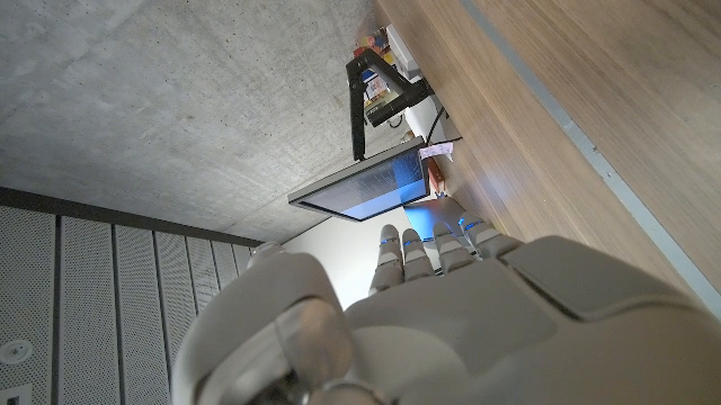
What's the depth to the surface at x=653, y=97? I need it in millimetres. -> ~165 mm
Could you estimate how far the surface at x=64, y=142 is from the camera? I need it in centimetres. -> ~99.3 cm
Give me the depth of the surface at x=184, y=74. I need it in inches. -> ~37.5 in
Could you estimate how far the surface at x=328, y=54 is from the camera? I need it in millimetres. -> ~1113 mm
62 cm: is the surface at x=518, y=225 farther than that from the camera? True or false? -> false
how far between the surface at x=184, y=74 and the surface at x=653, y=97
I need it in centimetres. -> ~124.8 cm
